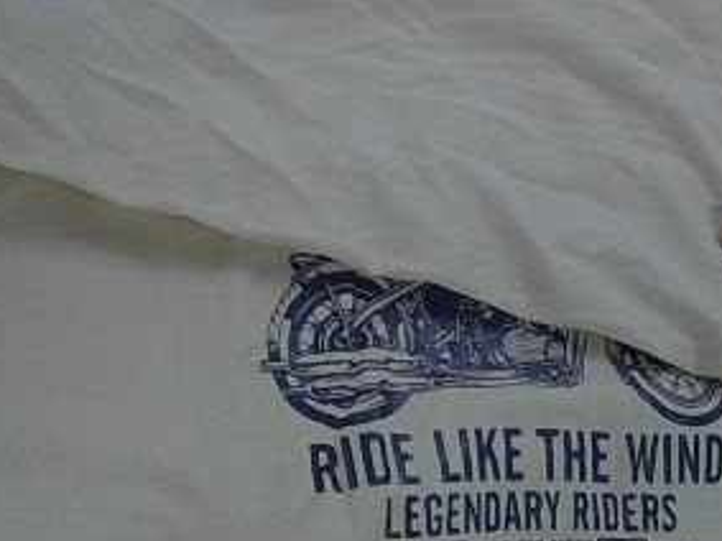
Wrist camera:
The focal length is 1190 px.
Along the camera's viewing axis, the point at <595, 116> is 17.2 in out.
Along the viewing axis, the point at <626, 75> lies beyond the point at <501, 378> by 2.5 in.
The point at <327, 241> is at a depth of 14.8 in.
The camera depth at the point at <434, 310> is 15.1 in.
